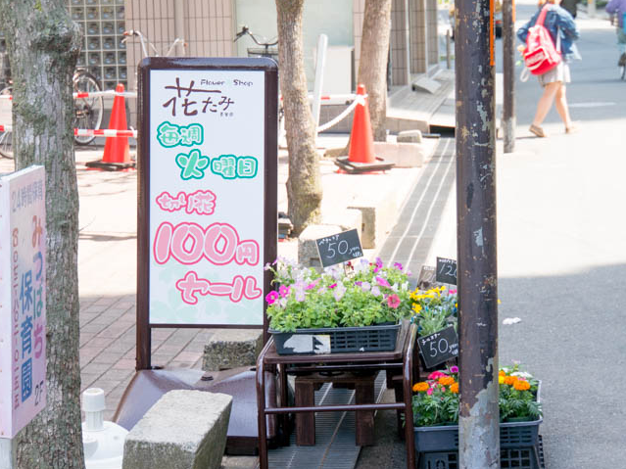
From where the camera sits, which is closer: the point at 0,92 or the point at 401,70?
the point at 0,92

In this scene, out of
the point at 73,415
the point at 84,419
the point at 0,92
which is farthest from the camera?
the point at 0,92

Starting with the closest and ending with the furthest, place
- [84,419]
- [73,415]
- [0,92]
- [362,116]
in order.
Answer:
1. [73,415]
2. [84,419]
3. [362,116]
4. [0,92]

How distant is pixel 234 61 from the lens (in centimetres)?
540

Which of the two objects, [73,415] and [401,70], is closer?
[73,415]

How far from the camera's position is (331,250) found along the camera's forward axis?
527 centimetres

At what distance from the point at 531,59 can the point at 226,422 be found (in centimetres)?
1103

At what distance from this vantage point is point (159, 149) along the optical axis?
5.40 meters

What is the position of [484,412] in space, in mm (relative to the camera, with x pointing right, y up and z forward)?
(670, -697, 4267)

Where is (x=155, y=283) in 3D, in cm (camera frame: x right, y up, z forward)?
(-78, -24, 545)

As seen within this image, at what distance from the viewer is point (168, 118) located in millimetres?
5404

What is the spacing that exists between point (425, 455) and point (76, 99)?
37.7 feet

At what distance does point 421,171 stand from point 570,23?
339 cm

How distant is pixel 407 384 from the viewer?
4509mm

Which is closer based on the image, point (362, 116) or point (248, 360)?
point (248, 360)

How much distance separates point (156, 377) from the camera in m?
5.36

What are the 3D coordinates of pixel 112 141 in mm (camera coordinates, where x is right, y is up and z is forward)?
(-2478, 1149, 13577)

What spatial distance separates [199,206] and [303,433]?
1.22 metres

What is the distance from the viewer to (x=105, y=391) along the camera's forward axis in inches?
233

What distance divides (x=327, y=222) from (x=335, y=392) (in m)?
2.01

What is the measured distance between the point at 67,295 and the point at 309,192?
5.25m

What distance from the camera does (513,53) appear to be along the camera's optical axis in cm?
1410

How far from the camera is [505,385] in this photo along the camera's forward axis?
4779 millimetres
